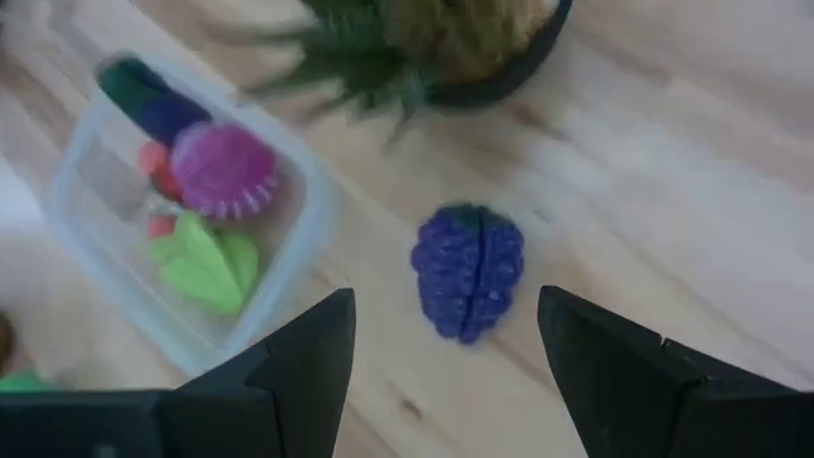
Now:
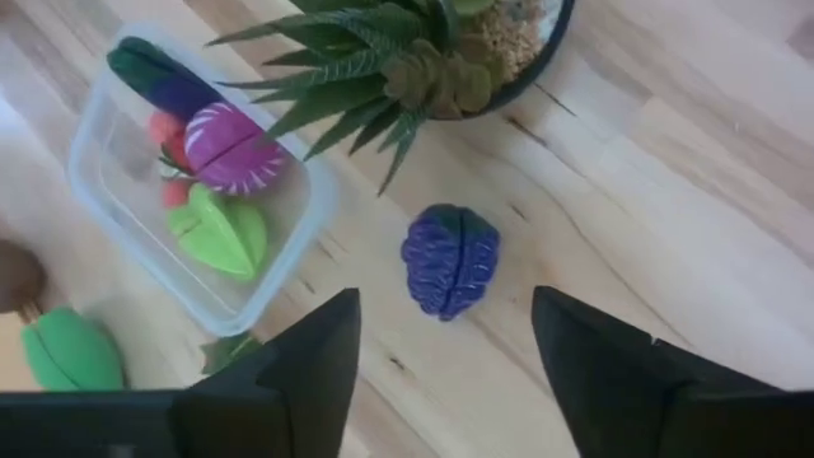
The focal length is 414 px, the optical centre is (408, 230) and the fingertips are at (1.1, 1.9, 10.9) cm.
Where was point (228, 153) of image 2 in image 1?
[218, 164]
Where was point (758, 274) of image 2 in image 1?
out of view
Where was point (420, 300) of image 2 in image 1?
[436, 321]
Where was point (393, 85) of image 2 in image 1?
[396, 24]
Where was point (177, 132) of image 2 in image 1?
[166, 159]
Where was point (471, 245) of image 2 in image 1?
[493, 238]
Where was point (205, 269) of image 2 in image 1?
[187, 302]
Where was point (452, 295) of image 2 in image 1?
[473, 305]
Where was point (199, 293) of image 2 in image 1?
[178, 331]
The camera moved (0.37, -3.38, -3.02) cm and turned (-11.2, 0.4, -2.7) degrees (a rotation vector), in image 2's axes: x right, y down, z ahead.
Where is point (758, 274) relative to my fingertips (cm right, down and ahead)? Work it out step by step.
In image 1: out of view, so can't triangulate
Depth ≈ 19.3 cm
Right of the camera ≈ 16.5 cm
Down from the camera ≈ 2.0 cm
Offset = (right, down, depth) − fingertips = (16.5, 2.0, 19.3) − (1.1, 1.9, 10.9) = (15.4, 0.1, 8.4) cm
Between the fingers? no
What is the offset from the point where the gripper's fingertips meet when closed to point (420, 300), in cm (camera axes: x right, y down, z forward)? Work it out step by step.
In image 1: (436, 321)
Lens distortion: small
Corrected for the turn = (436, 321) rotated by (11.2, -0.4, 2.7) degrees = (430, 240)
Shift in y = 240 − 300 = -60 px
Pixels from centre = 240 − 230 = 10 px
Depth = (focal length × move down − pixels from centre × move ahead) / shift = (414 × (-3.38) − 10 × (-3.02)) / (-60) = (-1399.32 − (-30.2)) / (-60) = -1369.12 / (-60) = 22.8 cm
Right of the camera = (x − centre x) × depth / focal length = (420 − 408) × 22.8 / 414 = 0.7 cm
Down from the camera = (y − centre y) × depth / focal length = (300 − 230) × 22.8 / 414 = 3.9 cm
Offset = (right, down, depth) − fingertips = (0.7, 3.9, 22.8) − (1.1, 1.9, 10.9) = (-0.4, 2.0, 11.9) cm
Between the fingers? no
